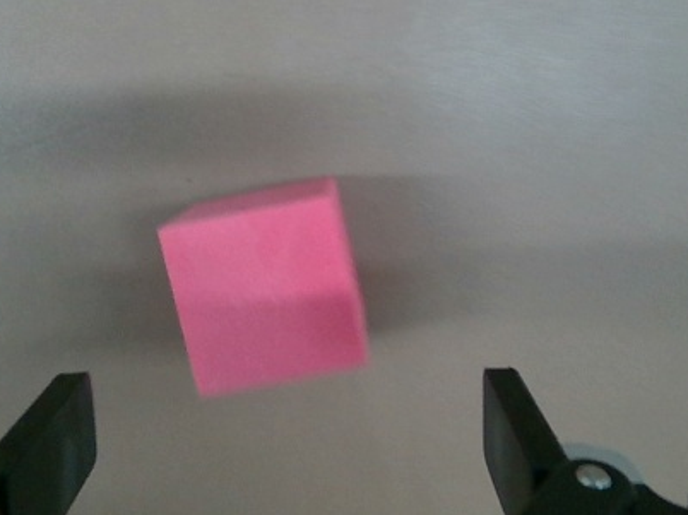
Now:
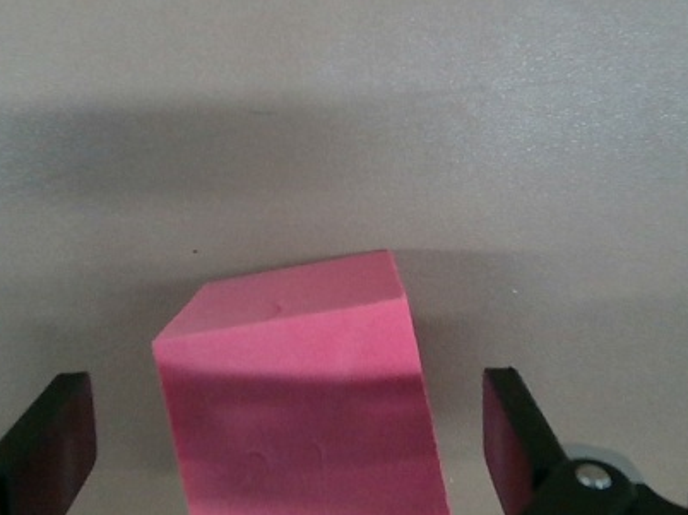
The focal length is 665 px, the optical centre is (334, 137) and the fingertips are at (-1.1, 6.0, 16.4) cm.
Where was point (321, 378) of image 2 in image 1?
[275, 252]
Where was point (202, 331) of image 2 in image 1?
[191, 223]
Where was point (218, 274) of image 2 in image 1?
[205, 196]
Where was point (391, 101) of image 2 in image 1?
[331, 65]
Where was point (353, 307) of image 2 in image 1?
[294, 203]
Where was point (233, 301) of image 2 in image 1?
[213, 208]
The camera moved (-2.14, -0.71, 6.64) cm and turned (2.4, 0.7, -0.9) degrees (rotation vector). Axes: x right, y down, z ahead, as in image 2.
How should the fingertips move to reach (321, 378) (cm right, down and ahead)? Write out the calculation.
In image 1: (275, 252)
Lens distortion: small
With the camera's turn undone = (275, 252) rotated by (-2.4, -0.7, 0.9) degrees = (264, 280)
Shift in y = 280 - 378 = -98 px
Pixels from centre = 280 - 137 = 143 px
Depth = (focal length · move down - pixels from centre · move ahead) / shift = (665 · (-0.71) - 143 · 6.64) / (-98) = (-472.15 - 949.52) / (-98) = -1421.67 / (-98) = 14.5 cm
Right of the camera = (x - centre x) · depth / focal length = (321 - 334) · 14.5 / 665 = -0.3 cm
Down from the camera = (y - centre y) · depth / focal length = (378 - 137) · 14.5 / 665 = 5.3 cm
From the fingertips = (right, down, depth) - fingertips = (-0.3, 5.3, 14.5) - (-1.1, 6.0, 16.4) = (0.8, -0.7, -1.9) cm
Between the fingers? yes
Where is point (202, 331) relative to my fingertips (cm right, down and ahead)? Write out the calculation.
In image 1: (191, 223)
Lens distortion: small
With the camera's turn undone = (191, 223) rotated by (-2.4, -0.7, 0.9) degrees = (180, 249)
Shift in y = 249 - 331 = -82 px
Pixels from centre = 249 - 137 = 112 px
Depth = (focal length · move down - pixels from centre · move ahead) / shift = (665 · (-0.71) - 112 · 6.64) / (-82) = (-472.15 - 743.68) / (-82) = -1215.83 / (-82) = 14.8 cm
Right of the camera = (x - centre x) · depth / focal length = (202 - 334) · 14.8 / 665 = -2.9 cm
Down from the camera = (y - centre y) · depth / focal length = (331 - 137) · 14.8 / 665 = 4.3 cm
From the fingertips = (right, down, depth) - fingertips = (-2.9, 4.3, 14.8) - (-1.1, 6.0, 16.4) = (-1.8, -1.7, -1.6) cm
Between the fingers? no
